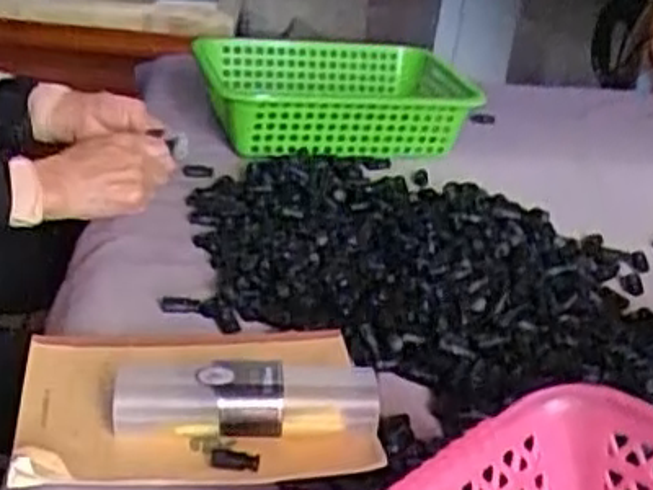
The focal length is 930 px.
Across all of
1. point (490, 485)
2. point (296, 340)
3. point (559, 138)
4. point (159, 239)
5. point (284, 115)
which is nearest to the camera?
point (490, 485)

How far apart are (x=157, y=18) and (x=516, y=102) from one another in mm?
779

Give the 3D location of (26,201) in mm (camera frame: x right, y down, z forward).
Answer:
(-249, -36, 775)

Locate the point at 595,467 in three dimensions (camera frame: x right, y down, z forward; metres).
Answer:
(0.129, 0.107, 0.448)

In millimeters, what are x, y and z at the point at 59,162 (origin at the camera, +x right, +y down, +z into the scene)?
(-230, -71, 806)

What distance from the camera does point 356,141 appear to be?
38.86 inches

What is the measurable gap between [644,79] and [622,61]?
91mm

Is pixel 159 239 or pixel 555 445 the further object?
pixel 159 239

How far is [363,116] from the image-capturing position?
0.968 m

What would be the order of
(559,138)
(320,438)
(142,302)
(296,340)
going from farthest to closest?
(559,138) → (142,302) → (296,340) → (320,438)

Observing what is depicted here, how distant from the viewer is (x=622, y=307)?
2.573ft

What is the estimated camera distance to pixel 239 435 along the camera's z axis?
0.548 metres

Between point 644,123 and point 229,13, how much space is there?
81.8cm

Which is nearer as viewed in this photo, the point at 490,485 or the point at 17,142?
the point at 490,485

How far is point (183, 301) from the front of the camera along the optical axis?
0.705 m

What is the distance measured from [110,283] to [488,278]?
296mm

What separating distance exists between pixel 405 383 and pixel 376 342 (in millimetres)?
43

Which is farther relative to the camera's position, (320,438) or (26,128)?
(26,128)

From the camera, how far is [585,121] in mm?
1191

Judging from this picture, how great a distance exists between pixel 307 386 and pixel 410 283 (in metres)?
0.172

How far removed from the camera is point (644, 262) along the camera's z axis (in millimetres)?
858

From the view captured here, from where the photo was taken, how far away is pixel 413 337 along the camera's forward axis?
0.666m

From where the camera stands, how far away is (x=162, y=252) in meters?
0.775
